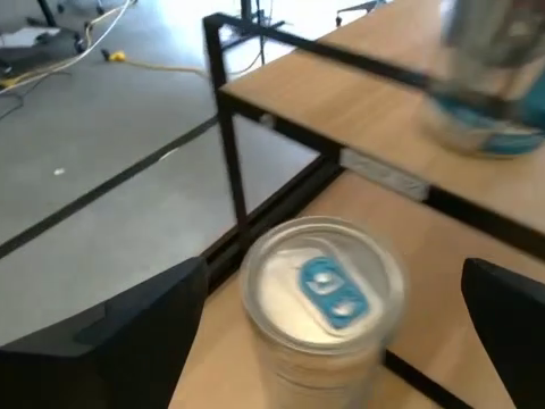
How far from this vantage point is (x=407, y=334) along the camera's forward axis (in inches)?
9.31

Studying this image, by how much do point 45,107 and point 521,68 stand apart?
8.110 ft

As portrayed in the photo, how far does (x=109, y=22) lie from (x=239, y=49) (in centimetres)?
135.1

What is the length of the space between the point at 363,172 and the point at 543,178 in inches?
2.44

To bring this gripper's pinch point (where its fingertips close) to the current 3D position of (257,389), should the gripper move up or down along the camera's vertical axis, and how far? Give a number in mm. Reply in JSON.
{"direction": "down", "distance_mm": 91}

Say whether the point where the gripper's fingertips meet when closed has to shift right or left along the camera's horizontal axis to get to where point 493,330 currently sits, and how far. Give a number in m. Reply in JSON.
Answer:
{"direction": "right", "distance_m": 0.037}

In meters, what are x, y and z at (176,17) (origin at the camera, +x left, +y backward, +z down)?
(0.796, -3.133, -1.561)

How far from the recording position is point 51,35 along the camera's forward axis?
2801 mm

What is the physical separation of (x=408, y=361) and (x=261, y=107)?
0.586 ft

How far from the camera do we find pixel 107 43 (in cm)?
277.8

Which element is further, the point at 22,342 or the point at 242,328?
the point at 242,328

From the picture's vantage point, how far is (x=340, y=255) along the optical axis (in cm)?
12.2

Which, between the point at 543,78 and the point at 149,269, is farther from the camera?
the point at 149,269

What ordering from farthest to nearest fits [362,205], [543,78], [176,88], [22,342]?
[176,88] > [362,205] > [543,78] > [22,342]

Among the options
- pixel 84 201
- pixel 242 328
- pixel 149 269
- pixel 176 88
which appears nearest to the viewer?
pixel 242 328

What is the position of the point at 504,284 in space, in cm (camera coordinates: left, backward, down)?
(-5.5, -8.3, 1.9)

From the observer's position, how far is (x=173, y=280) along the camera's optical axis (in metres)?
0.089

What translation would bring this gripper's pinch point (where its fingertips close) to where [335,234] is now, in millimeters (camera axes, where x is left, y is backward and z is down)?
(-4, -20, -10)

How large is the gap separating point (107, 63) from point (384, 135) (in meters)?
2.782

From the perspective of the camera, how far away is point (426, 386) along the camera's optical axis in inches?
8.34

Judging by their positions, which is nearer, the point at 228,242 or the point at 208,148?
the point at 228,242

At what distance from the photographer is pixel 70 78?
2369mm

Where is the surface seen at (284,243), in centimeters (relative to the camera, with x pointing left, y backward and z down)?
(-0.4, -12.8, 1.4)

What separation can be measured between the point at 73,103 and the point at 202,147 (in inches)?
37.59

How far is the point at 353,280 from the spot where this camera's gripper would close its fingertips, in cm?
1.2

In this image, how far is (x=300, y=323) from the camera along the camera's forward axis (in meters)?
0.109

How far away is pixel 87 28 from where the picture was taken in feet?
9.588
